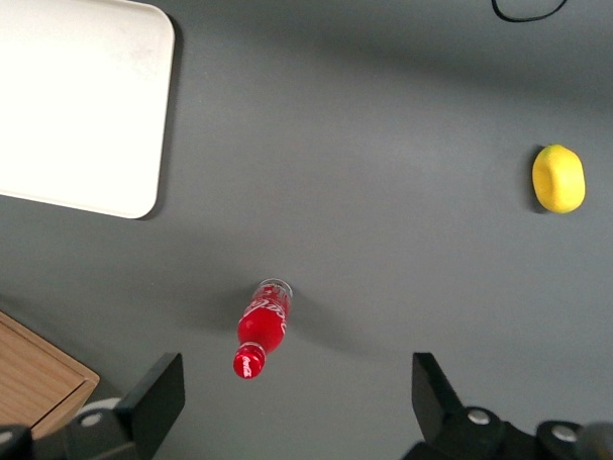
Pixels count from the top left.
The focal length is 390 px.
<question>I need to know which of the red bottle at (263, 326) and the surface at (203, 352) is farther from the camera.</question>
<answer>the surface at (203, 352)</answer>
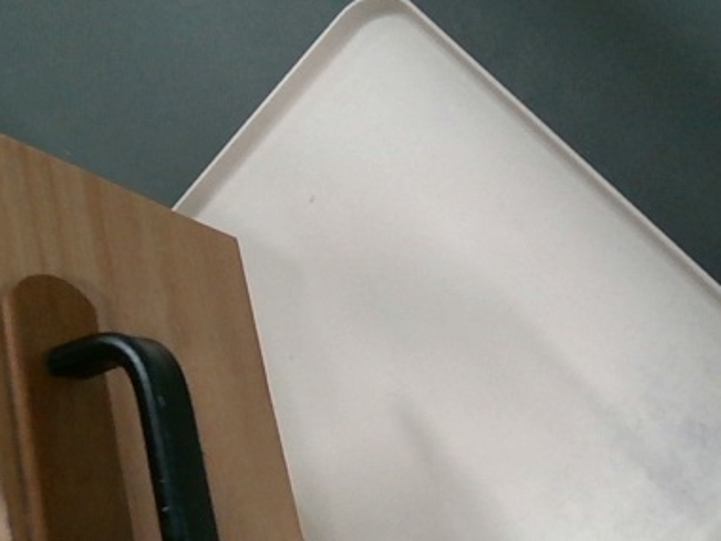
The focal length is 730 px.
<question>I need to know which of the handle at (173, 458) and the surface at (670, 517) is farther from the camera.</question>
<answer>the surface at (670, 517)</answer>
